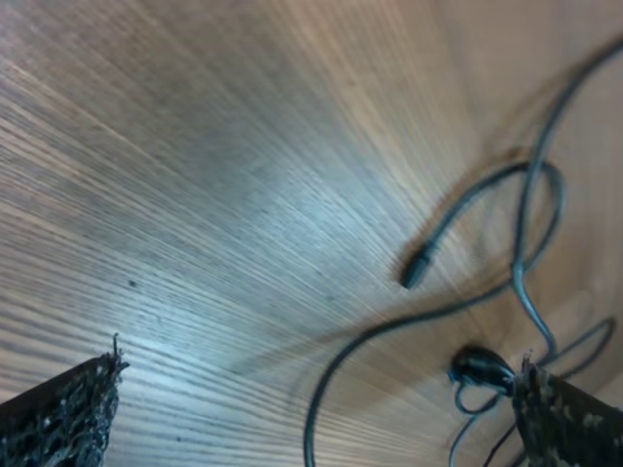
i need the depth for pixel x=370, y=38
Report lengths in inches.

5.6 in

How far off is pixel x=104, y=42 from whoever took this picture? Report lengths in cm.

10.8 cm

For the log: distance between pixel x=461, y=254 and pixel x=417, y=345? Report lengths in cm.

8.4 cm

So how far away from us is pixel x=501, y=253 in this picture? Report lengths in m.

0.281 m

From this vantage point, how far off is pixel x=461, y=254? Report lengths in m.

0.257 m

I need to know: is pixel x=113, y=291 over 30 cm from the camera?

no

